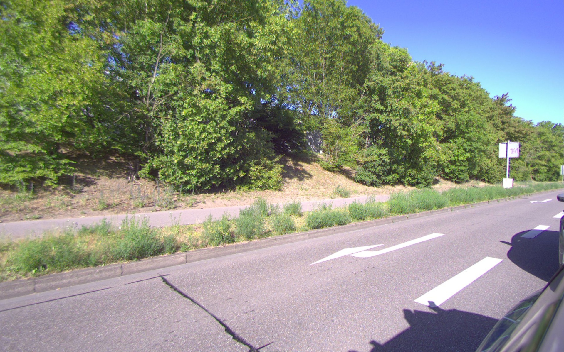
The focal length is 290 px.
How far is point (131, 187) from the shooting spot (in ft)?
32.0

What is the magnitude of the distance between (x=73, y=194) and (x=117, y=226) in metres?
3.48

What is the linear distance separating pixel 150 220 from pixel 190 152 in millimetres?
4447

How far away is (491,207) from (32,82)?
59.8ft

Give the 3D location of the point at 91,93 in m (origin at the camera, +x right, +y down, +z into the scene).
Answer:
(-5.90, -2.41, 9.22)

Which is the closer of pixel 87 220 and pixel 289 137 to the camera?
pixel 87 220

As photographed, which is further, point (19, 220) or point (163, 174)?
point (163, 174)

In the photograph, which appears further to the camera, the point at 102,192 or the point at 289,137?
the point at 289,137

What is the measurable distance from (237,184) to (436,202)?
808 centimetres

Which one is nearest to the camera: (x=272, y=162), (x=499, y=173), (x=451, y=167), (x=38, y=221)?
(x=38, y=221)

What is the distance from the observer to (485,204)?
15.6 m

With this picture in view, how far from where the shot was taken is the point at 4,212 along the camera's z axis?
6.85m

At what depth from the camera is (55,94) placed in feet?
29.6

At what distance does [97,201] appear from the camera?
8.29m

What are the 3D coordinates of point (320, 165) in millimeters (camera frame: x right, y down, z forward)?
(2730, -472, 18800)

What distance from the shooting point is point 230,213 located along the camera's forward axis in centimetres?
772

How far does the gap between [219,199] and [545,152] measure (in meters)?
69.9

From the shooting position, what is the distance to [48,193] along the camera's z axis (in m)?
8.28

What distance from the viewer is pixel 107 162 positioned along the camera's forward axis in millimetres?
10794

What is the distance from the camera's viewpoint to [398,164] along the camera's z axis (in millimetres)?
19008

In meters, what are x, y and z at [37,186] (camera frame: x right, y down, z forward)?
(-6.91, 0.38, 8.37)

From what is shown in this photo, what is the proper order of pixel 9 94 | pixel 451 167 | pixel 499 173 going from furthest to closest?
1. pixel 499 173
2. pixel 451 167
3. pixel 9 94

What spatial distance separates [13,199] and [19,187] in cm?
102
